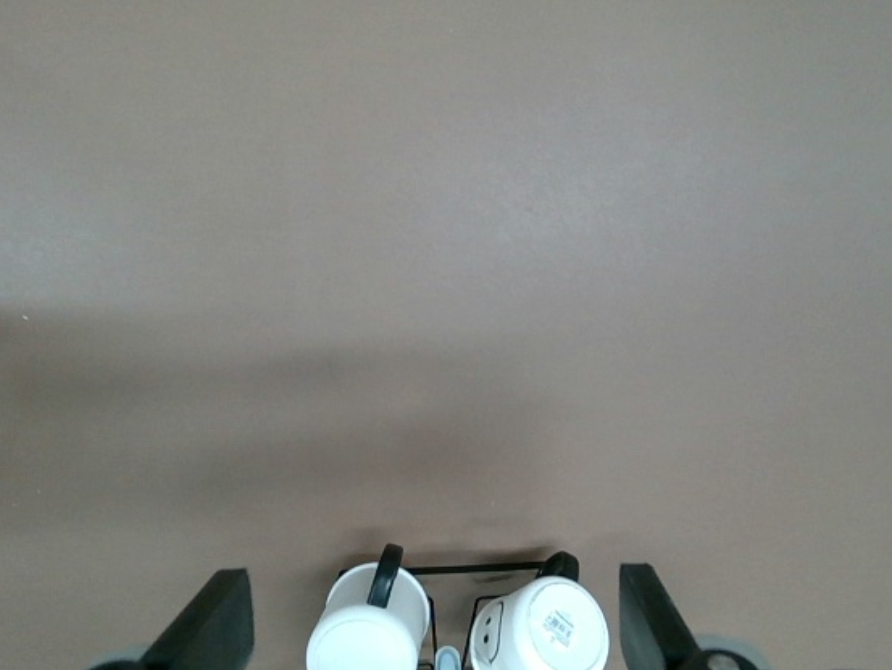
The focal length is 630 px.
Tell the distance of the fingers tips to the cup at (541, 638).
~13.9 inches
